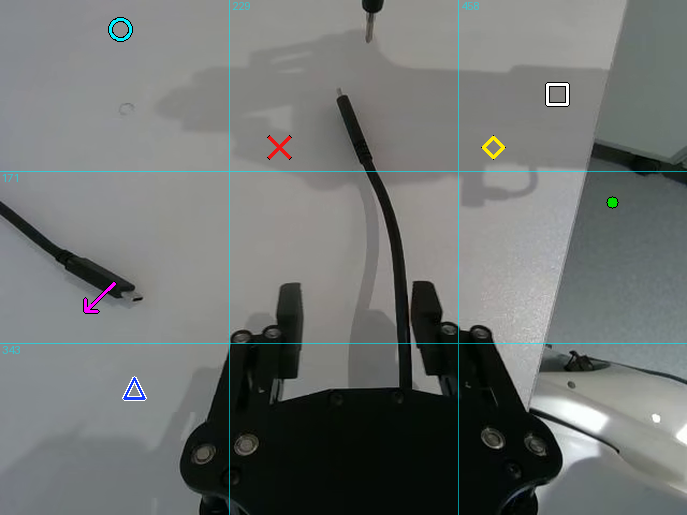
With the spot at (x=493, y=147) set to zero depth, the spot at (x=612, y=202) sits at 49.3 inches.
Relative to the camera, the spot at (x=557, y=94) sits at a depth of 10.4 inches.
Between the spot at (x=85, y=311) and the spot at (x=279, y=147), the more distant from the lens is the spot at (x=279, y=147).
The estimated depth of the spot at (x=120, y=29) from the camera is 9.1 inches.
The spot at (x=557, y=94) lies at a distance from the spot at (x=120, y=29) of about 10.3 inches.
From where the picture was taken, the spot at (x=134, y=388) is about 6.4 inches away.
